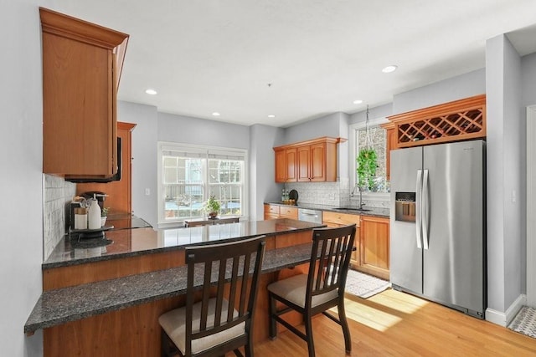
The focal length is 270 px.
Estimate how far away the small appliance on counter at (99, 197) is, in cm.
329.9
